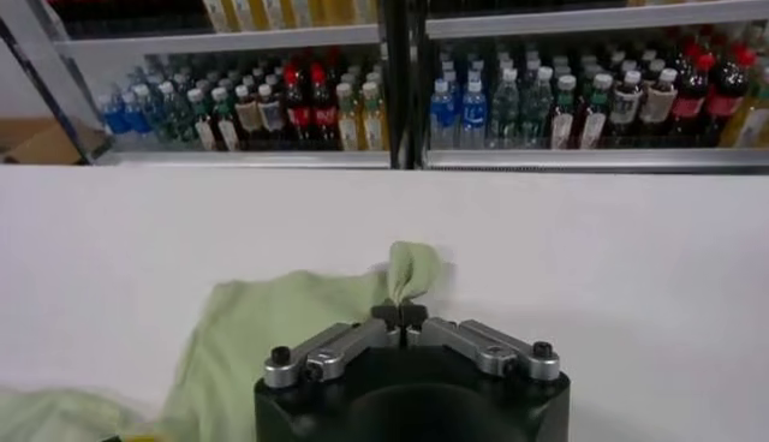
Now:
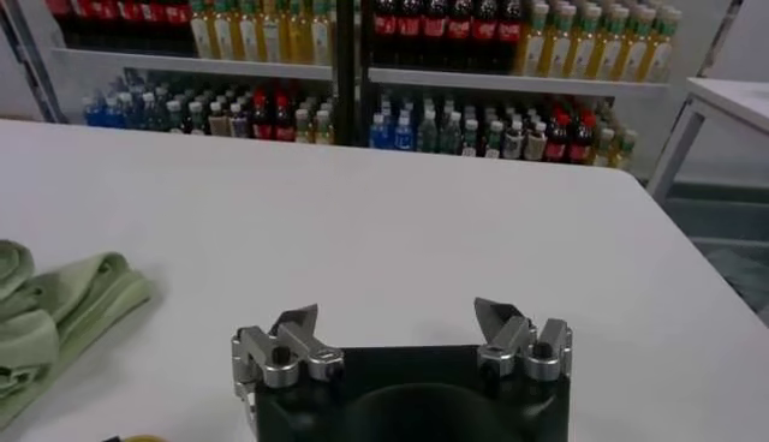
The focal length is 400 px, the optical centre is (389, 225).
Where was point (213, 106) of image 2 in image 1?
[239, 91]
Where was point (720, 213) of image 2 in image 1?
out of view
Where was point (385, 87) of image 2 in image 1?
[445, 43]
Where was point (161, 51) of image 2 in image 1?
[171, 29]
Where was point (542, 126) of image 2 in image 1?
[670, 75]
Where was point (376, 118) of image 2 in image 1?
[438, 86]
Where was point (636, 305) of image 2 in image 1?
out of view
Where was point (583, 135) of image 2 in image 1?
[734, 81]
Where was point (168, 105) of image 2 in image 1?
[190, 95]
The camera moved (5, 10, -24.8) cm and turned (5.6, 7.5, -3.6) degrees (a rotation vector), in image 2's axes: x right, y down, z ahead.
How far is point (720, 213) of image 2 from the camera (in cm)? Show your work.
Match in image 1: out of view, so can't triangulate
Estimated depth ≈ 196.2 cm
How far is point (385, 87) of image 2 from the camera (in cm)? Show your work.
Match in image 1: (445, 43)
Lens distortion: small
Without the rotation = (445, 43) rotated by (-5.6, -7.5, 3.6) degrees = (401, 92)
Shift in x = 401 - 385 = 16 px
Pixels from centre = 401 - 389 = 12 px
Depth = (focal length · move right - pixels from centre · move ahead) / shift = (400 · 5 - 12 · (-24.8)) / 16 = (2000 - (-297.6)) / 16 = 2297.6 / 16 = 143.6 cm
